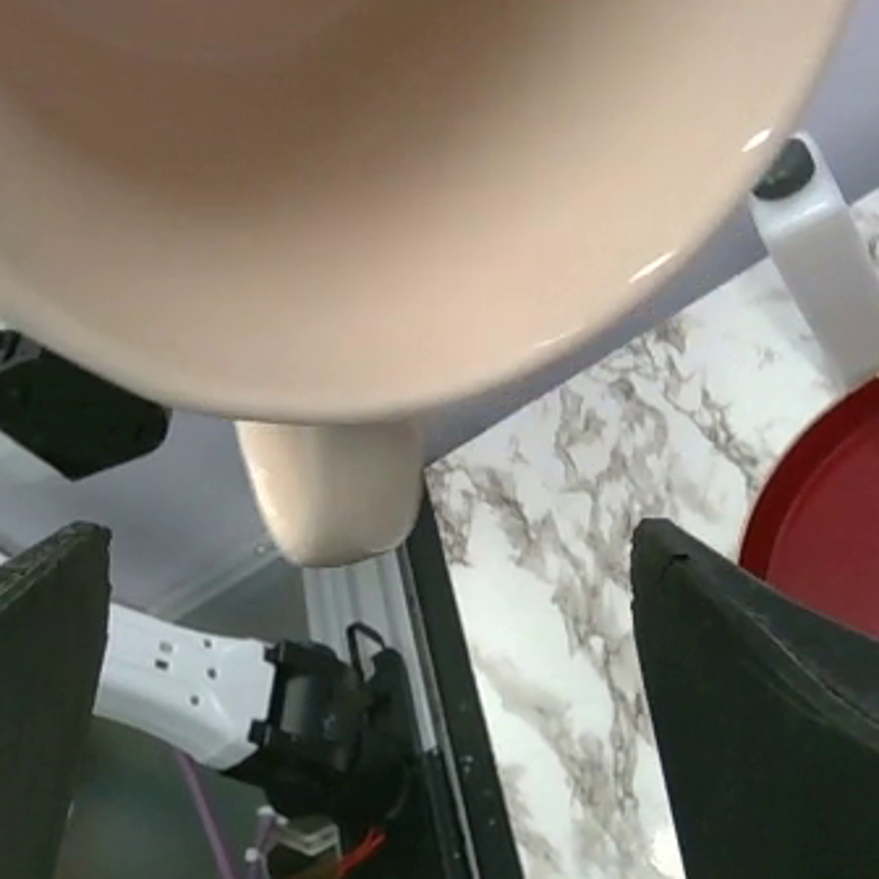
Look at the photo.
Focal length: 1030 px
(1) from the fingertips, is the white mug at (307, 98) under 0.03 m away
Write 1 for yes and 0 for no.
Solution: 0
